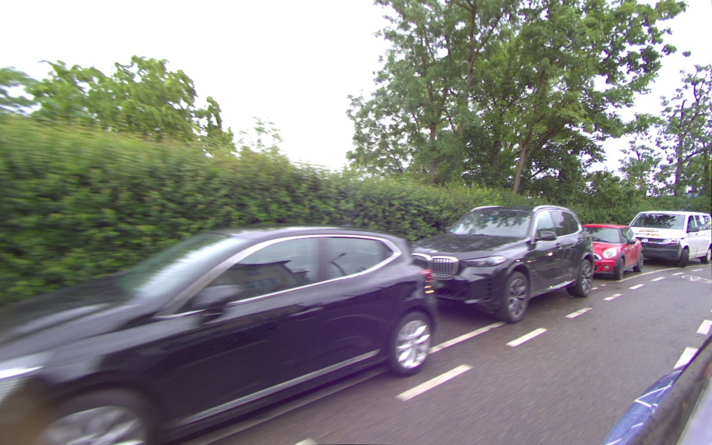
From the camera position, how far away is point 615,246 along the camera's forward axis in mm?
9671

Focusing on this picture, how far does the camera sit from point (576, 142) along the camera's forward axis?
1716 centimetres

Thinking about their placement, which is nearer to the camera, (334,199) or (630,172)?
(334,199)

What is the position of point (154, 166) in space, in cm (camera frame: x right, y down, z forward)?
(-320, -81, 597)

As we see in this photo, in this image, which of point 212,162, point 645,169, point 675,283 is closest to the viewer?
point 212,162

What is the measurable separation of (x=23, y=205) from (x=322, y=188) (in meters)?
4.86

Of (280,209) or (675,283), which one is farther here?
(675,283)

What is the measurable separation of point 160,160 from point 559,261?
685cm

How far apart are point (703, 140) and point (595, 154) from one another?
46.3 ft

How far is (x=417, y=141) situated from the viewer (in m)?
16.7

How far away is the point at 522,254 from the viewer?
546cm

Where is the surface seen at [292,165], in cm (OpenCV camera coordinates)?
(-123, -108, 777)

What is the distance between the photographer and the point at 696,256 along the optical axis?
44.1 ft

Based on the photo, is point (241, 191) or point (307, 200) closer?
point (241, 191)

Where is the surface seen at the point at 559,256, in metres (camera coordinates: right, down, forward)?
(3.64, 0.64, 6.42)

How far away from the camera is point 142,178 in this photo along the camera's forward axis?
18.5 feet

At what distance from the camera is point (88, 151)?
503 centimetres

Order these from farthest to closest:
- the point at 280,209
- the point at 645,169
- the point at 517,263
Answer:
the point at 645,169
the point at 280,209
the point at 517,263

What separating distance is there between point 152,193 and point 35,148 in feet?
4.78

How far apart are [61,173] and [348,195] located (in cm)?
524

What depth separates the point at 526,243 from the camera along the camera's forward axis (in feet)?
18.5

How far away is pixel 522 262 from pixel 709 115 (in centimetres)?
2780

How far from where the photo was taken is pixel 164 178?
593 centimetres
